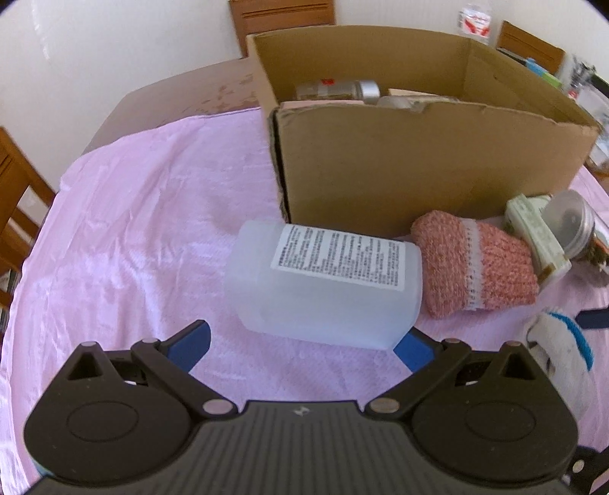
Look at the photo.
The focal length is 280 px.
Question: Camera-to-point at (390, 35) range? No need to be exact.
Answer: ~236 millimetres

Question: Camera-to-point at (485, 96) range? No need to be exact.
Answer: ~263 millimetres

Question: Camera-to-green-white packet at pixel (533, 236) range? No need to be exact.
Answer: ~137 millimetres

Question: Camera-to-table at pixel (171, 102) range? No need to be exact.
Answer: ~384 millimetres

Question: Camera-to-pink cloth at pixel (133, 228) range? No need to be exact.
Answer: ~212 millimetres

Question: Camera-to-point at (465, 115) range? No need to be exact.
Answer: ~107 millimetres

